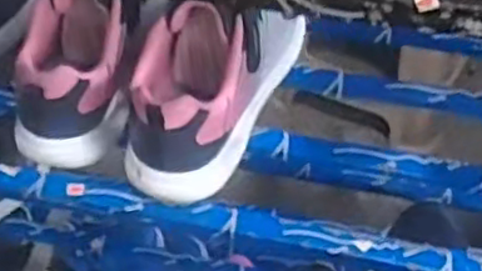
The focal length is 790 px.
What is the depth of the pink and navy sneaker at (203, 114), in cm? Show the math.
Opposite edges: (261, 9), (155, 199)
Real size parallel to the image plane ~ 16.7 cm
Size in pixels = sqrt((261 - 155)**2 + (199 - 9)**2) = 218 px
Distance = focal length * real size / size in pixels = 790 * 16.7 / 218 = 60.5 cm
